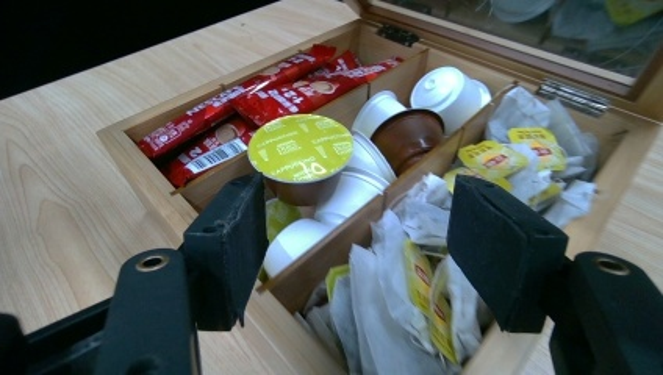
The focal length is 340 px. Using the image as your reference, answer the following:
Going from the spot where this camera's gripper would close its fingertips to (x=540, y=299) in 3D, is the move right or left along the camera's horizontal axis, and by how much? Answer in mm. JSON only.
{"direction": "right", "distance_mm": 32}

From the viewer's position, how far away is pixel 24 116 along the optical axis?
1.119 feet

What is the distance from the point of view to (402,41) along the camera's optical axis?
0.894 feet

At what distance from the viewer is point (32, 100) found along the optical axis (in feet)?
1.183

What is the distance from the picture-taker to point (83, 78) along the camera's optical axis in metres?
0.389

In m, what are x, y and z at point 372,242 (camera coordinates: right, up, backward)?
(0.020, -0.026, -0.159)

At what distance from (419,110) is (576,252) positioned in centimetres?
11.4

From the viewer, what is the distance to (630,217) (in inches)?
9.31

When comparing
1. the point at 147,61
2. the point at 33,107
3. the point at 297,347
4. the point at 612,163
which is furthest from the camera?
the point at 147,61

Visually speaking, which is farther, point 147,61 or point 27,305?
point 147,61

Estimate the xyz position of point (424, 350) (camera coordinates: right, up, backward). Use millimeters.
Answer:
(33, -57, -118)

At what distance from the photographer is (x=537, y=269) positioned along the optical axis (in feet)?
0.210

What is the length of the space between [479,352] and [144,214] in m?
0.234

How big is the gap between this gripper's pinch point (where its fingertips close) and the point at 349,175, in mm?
74

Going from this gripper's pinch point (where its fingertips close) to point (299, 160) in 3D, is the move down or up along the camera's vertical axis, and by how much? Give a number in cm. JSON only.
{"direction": "up", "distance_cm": 2.0}

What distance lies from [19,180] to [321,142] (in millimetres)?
273

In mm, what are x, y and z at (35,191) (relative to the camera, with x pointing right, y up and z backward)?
(-235, -3, -268)

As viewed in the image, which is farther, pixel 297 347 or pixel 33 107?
pixel 33 107

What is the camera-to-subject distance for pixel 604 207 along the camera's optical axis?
0.492 ft

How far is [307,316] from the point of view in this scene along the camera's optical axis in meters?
0.134

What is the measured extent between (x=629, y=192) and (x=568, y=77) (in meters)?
0.116

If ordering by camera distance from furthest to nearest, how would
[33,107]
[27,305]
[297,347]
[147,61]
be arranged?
1. [147,61]
2. [33,107]
3. [27,305]
4. [297,347]

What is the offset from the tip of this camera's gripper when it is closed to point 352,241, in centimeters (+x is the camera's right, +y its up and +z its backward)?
(0.1, -1.8, -4.3)

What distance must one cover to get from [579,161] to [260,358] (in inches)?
8.36

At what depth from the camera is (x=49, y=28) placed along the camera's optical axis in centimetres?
51.9

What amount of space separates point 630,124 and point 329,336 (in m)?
0.205

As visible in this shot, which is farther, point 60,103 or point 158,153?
point 60,103
